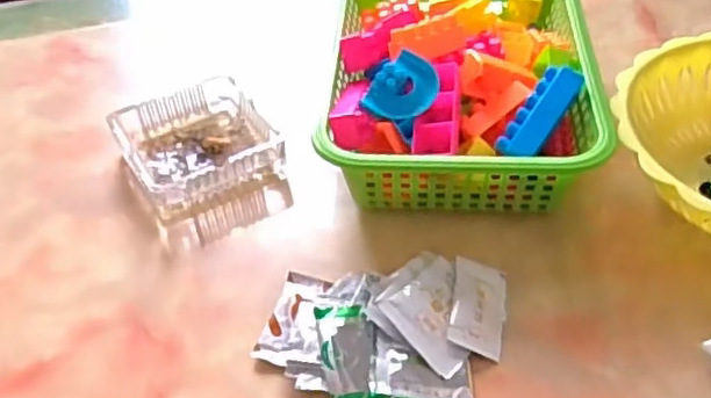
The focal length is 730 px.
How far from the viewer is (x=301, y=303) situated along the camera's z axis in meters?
0.52

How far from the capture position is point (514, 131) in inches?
21.57

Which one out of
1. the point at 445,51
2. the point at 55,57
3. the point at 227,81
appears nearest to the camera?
the point at 445,51

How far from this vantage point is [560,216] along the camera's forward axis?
22.72 inches

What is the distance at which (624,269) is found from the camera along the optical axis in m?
0.55

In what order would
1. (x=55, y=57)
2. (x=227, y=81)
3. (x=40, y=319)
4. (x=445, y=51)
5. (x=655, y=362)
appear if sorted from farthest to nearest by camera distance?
(x=55, y=57), (x=227, y=81), (x=445, y=51), (x=40, y=319), (x=655, y=362)

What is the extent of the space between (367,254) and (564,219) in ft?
0.52

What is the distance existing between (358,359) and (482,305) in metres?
0.10

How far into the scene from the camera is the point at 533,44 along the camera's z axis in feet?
2.08

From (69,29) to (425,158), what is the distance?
49.7cm

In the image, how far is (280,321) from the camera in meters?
0.51

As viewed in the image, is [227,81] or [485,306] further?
[227,81]

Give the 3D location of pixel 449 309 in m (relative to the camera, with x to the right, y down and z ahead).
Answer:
(0.064, 0.075, 0.502)

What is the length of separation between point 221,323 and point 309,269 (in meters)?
0.07

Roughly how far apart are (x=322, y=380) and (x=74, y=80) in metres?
0.45

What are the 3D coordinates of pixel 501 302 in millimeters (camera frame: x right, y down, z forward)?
(103, 73, 521)

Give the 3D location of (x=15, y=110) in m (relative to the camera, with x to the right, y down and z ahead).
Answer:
(-0.333, -0.087, 0.718)

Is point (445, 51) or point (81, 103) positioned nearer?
point (445, 51)

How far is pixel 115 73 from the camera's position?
755mm

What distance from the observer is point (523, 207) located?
569 mm

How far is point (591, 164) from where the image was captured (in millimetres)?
522

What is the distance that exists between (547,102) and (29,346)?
41.9 centimetres

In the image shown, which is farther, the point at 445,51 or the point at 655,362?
the point at 445,51
